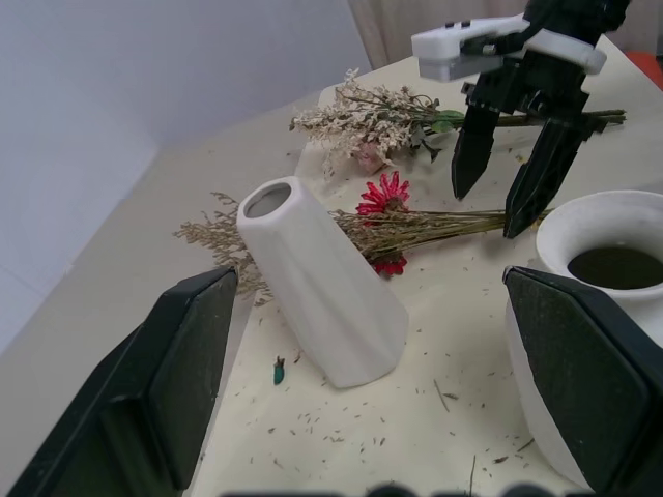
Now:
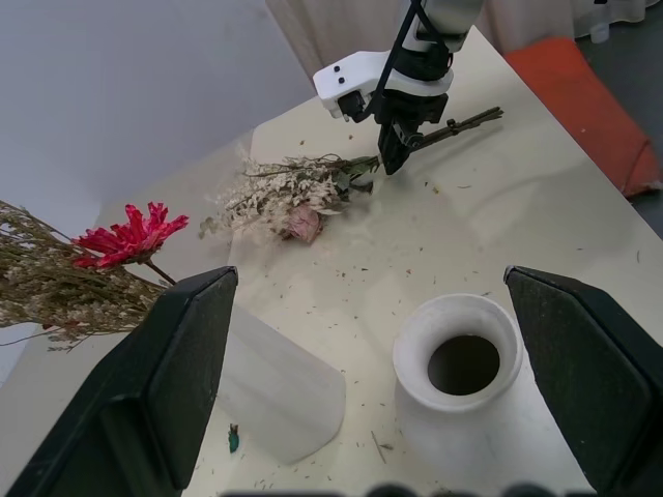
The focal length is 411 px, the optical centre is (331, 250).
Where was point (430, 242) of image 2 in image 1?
hidden
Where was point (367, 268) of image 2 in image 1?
hidden
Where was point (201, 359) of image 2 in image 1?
on the gripper
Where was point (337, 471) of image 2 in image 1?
[392, 415]
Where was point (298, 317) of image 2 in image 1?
hidden
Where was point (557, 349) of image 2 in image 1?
on the gripper
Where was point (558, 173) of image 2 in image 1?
out of view
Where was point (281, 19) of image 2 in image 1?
out of view
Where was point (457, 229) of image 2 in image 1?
hidden
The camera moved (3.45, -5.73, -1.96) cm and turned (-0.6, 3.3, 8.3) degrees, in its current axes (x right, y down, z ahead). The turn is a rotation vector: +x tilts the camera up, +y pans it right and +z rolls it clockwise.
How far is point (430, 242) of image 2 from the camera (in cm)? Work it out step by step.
In image 1: hidden, so can't triangulate
Depth by eye ~ 38.3 cm
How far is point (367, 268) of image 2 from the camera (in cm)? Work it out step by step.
In image 1: hidden, so can't triangulate
Depth by eye ~ 40.2 cm
